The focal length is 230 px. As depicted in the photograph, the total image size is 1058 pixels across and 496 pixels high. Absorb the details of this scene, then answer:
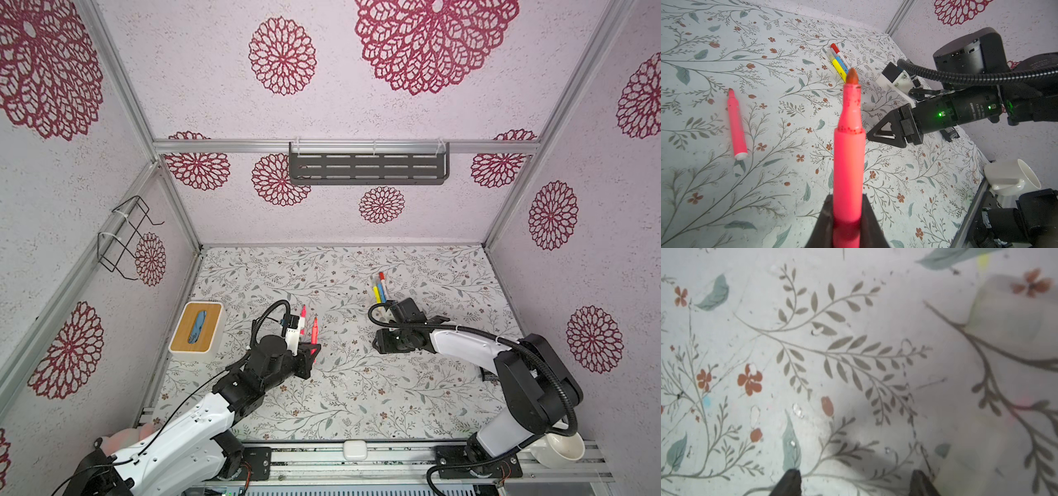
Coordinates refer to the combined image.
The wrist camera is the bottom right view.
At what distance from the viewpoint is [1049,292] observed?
76mm

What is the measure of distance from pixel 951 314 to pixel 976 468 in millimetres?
58

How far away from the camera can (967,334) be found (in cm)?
8.6

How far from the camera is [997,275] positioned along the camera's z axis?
80 mm

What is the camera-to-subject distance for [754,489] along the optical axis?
135 mm

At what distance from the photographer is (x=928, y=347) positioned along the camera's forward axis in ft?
0.300

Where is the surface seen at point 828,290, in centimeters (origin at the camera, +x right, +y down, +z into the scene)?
(-1.5, -3.6, 10.1)

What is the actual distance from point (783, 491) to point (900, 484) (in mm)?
51

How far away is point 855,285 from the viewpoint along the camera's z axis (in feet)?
0.318

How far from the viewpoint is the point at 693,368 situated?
5.40 inches

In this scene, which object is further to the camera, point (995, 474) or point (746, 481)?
point (746, 481)

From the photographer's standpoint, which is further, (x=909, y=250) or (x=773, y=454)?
(x=773, y=454)

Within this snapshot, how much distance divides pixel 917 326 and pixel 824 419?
0.061 meters

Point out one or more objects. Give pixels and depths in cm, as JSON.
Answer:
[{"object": "translucent pen cap", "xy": [1033, 315], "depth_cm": 7.8}]

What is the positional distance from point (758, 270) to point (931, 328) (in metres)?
0.090

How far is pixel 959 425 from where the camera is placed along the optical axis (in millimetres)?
93

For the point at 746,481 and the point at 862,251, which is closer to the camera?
the point at 862,251

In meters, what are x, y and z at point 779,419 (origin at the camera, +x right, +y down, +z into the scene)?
(-0.043, 0.023, 0.121)
